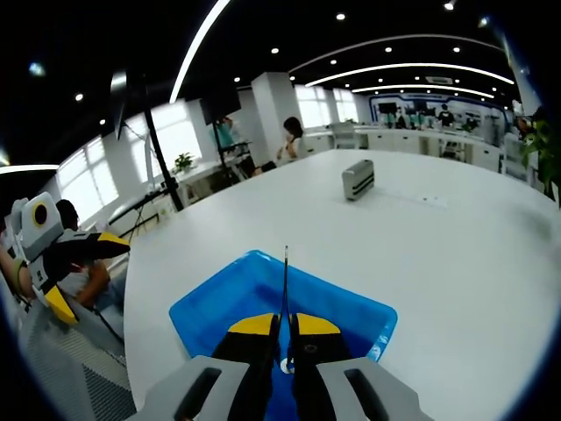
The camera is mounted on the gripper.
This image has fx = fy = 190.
depth from camera for the spot at (247, 233)
No need to be exact. Use a full sentence.
Answer: The z-distance from the camera to the spot at (247, 233) is 0.36 meters.
camera to the spot at (215, 263) distance pls
No need to be exact. Use a full sentence.
Answer: By my estimate, the spot at (215, 263) is 0.29 meters from the camera.
Of the spot at (293, 137) and the spot at (339, 273), which is a longer way from the camera? Use a full sentence.
Answer: Of the spot at (293, 137) and the spot at (339, 273), the more remote from the camera is the spot at (293, 137).
Which would the camera see as farther away: the spot at (402, 265) or the spot at (341, 303)? Use a full sentence.
Answer: In this photo, of the spot at (402, 265) and the spot at (341, 303), the more distant one is the spot at (402, 265).
Distance between the spot at (316, 121) and the spot at (215, 263) please
No need to be exact. Reply in plain English.
Answer: Straight-line distance, the spot at (316, 121) to the spot at (215, 263): 5.79 meters.
Tell me if the spot at (316, 121) is beyond 2.2 meters from the camera. True or false?
Answer: True
Can you estimate how far the spot at (341, 303) is from the spot at (402, 265)? No need to be exact. Use a full sentence.
Answer: From the spot at (402, 265) to the spot at (341, 303) it is 0.12 meters.
